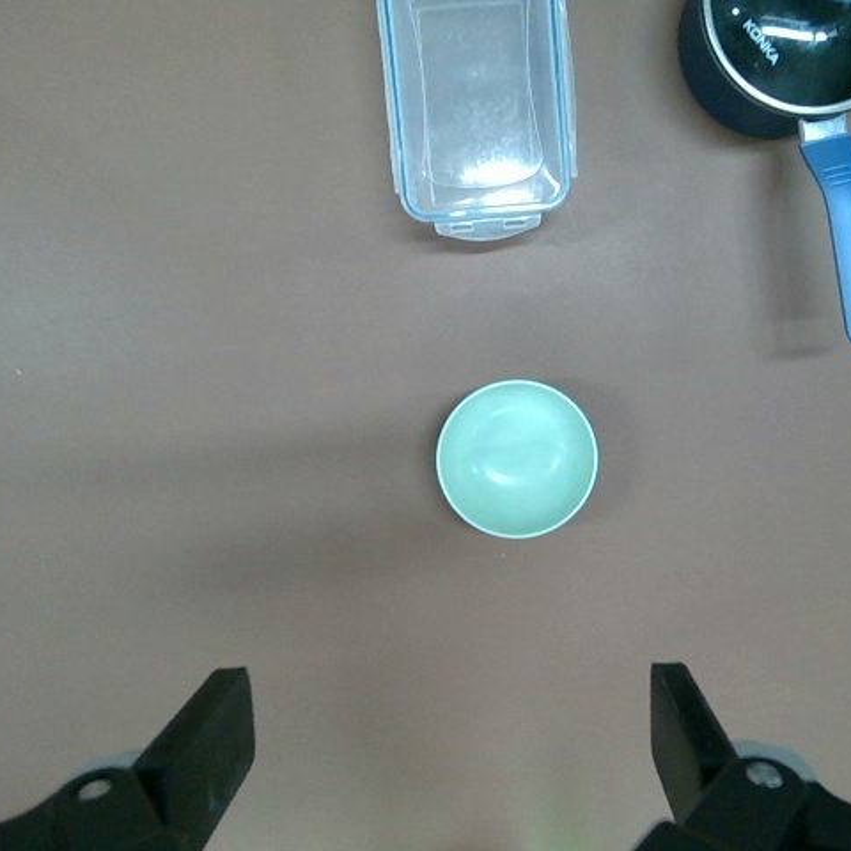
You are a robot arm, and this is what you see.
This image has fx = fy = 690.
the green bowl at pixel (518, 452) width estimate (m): 0.138
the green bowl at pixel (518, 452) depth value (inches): 24.3
